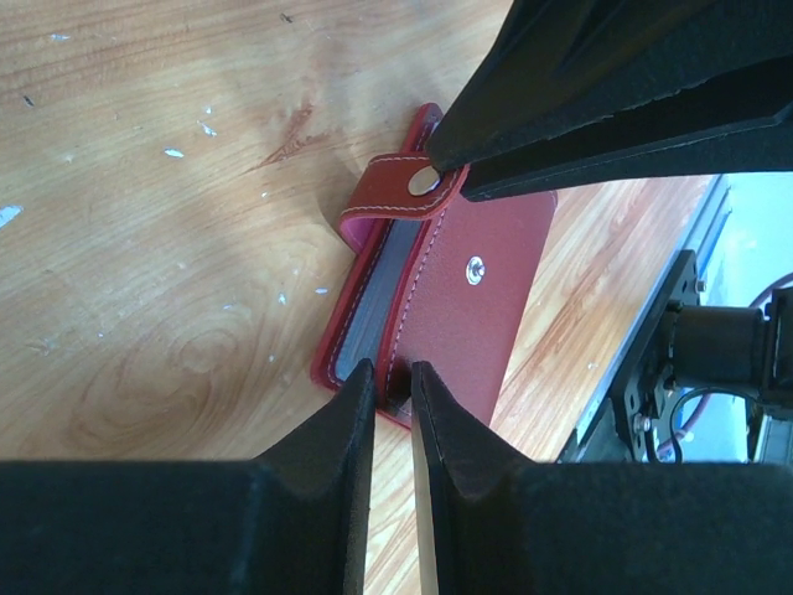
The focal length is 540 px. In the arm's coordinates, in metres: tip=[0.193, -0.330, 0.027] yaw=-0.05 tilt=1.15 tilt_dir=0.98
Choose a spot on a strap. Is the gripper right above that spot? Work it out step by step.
Strap: pixel (402, 189)
Spot straight below the gripper: (343, 363)
Error right in the image ≈ -0.010 m, ignoring height (the point only appears right of the landing spot because of the viewpoint)
Error up in the image ≈ 0.048 m
Image right, in the arm's axes = (cos(yaw), sin(yaw)) = (cos(-0.05), sin(-0.05)) = (0.999, -0.050)
Image up, in the arm's axes = (-sin(yaw), cos(yaw)) = (0.050, 0.999)
Move = error right × image right + error up × image up = -0.010 × (0.999, -0.050) + 0.048 × (0.050, 0.999) = (-0.008, 0.048) m
Goal = tip + move = (0.193, -0.330) + (-0.008, 0.048) = (0.185, -0.282) m
Distance to move = √((-0.008)² + 0.048²) = 0.049 m
Lined up (within 0.02 m)? 0.049 ≥ 0.02, so no
